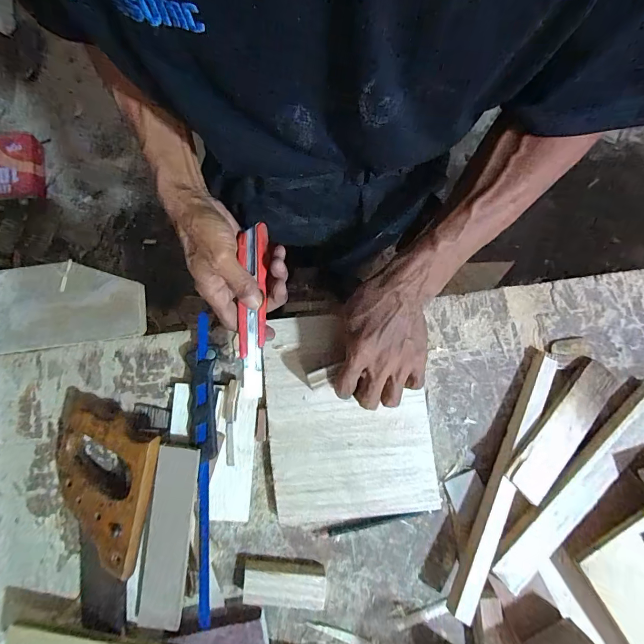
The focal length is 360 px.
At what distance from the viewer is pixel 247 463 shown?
41.0cm

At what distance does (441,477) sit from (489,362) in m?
0.14

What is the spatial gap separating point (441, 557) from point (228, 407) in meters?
0.28

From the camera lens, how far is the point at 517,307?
45.1 centimetres

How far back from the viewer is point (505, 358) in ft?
1.45

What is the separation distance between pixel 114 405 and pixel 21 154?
4.466 ft

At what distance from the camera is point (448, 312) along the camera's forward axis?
44.5 centimetres

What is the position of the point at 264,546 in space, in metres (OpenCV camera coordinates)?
(-0.065, 0.237, 0.408)

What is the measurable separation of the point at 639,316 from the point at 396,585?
0.42 meters

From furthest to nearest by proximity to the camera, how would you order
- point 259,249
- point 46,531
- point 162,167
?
point 46,531
point 259,249
point 162,167

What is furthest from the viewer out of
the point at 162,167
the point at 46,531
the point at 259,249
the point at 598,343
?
the point at 598,343

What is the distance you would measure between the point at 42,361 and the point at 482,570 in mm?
519

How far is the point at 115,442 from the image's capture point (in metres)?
0.37

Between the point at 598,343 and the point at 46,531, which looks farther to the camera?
the point at 598,343

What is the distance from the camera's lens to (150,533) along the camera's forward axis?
0.38 m

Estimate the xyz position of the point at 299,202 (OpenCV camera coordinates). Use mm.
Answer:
(-26, -129, 376)

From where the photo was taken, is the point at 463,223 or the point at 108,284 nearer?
the point at 463,223

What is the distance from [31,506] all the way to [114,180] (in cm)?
128.1

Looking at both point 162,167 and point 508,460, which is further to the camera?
point 508,460

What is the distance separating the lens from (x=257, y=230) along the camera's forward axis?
0.36 metres

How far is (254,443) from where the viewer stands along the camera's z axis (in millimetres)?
410

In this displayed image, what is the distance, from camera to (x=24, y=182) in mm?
1188

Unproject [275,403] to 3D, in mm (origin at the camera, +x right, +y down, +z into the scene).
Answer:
(-53, 86, 405)
